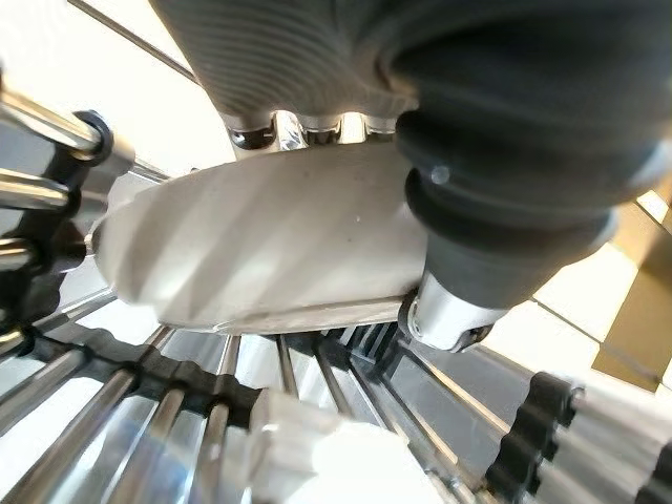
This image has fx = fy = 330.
**How far away does point (632,470) sit from the point where this was shot? Use cm. A rough figure will do. Number only.**
13

**Point (384,79) or point (59,274), farther from camera?**
point (59,274)

**What's the as-the-crow-flies distance from point (632,470) to point (460,251)? Use cm. A rough figure will do. Number only.**
13

**Along the viewing direction, how far away is point (467,161)? Use cm. A rough figure will do. Number only.**
6

**distance from camera to point (460,251)? Use cm. A rough figure will do. Number only.**
7

**How far does the camera sit from point (239,62)? Use cm. A rough figure will do. Number only.**
7

**Next, the distance between point (467,161) and point (384,79). Use cm. A rough figure will do. Number only.**
2

